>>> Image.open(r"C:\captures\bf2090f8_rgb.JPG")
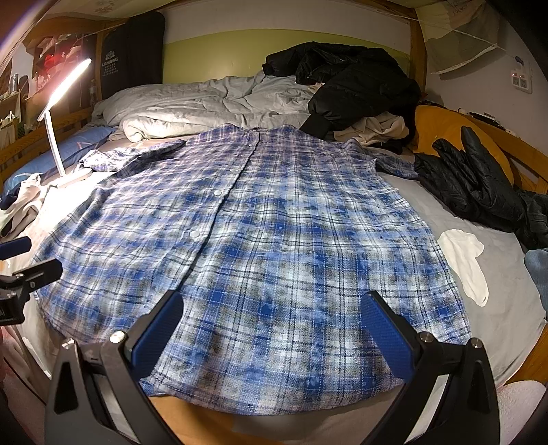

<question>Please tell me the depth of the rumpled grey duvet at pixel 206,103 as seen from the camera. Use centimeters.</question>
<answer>80.0 cm.</answer>
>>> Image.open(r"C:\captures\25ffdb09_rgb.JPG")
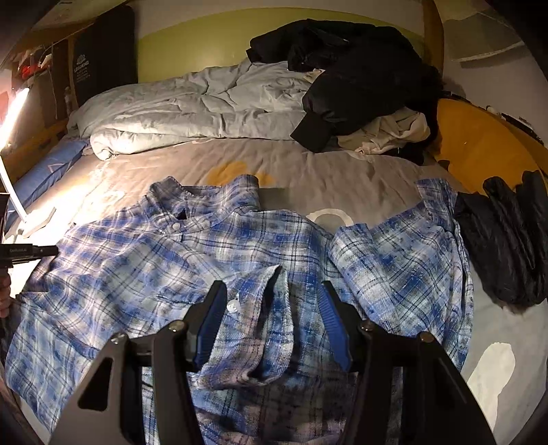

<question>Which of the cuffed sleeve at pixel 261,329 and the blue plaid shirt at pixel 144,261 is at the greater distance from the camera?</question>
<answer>The blue plaid shirt.</answer>
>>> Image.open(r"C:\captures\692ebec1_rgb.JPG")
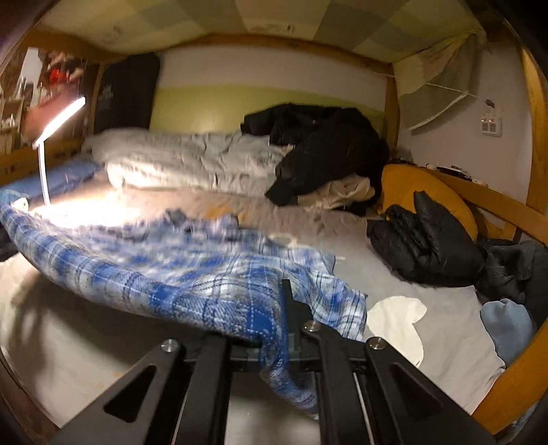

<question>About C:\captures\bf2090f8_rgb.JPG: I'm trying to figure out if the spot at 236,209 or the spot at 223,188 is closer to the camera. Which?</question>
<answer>The spot at 236,209.</answer>
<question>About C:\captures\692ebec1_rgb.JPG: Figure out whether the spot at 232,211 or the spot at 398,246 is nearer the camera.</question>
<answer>The spot at 398,246.</answer>
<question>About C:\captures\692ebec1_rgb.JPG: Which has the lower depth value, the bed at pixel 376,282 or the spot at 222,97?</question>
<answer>The bed at pixel 376,282.</answer>
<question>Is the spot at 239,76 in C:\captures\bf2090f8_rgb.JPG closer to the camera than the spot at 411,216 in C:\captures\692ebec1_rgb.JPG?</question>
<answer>No.</answer>
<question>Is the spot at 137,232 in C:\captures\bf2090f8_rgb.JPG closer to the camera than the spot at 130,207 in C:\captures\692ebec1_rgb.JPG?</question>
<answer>Yes.</answer>
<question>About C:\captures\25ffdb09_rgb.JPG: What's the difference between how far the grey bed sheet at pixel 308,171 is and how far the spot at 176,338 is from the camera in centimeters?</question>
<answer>32.6 cm.</answer>
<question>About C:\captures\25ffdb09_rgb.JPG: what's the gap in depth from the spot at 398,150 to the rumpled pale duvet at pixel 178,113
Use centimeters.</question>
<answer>12.7 cm.</answer>
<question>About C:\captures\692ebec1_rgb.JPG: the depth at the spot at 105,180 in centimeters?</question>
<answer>79.6 cm.</answer>
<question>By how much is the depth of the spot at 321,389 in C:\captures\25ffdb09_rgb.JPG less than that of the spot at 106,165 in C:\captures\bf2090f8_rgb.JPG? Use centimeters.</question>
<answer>31.6 cm.</answer>
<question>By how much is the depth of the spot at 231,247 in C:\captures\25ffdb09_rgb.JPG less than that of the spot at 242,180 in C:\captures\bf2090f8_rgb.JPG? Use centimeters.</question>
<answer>11.0 cm.</answer>
